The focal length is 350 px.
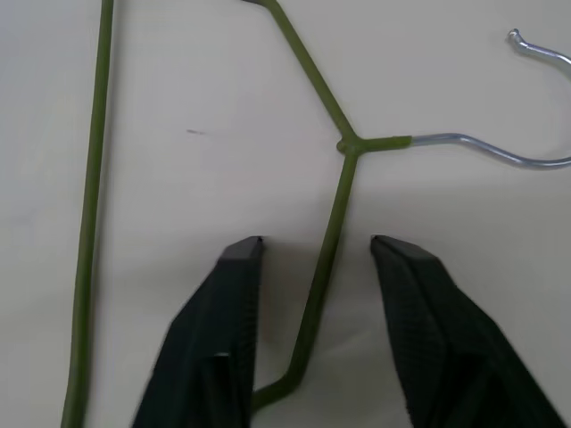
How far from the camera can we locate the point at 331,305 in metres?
0.10

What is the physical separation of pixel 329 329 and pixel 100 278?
6.6 centimetres

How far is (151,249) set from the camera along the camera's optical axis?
0.10 meters

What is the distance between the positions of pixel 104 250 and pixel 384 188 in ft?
0.28

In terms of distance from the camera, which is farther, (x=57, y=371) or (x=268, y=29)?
(x=268, y=29)

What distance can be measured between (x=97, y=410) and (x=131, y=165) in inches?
2.71

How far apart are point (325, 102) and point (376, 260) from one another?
0.06 meters

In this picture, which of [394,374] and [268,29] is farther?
[268,29]

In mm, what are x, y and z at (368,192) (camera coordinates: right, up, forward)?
(27, 7, 109)

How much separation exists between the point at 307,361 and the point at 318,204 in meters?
0.04

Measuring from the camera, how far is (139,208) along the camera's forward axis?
4.13 inches

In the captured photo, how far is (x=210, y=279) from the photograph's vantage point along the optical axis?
2.85 inches

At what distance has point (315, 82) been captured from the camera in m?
0.12

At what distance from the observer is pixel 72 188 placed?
106mm

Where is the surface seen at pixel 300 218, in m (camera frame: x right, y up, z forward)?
(0.006, -0.001, 0.106)

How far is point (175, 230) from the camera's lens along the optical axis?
0.338ft

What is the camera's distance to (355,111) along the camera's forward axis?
0.12 m

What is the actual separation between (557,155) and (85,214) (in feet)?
0.50

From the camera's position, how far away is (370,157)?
0.11m

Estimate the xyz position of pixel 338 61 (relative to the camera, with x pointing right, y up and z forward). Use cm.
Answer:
(2.0, 5.5, 12.4)
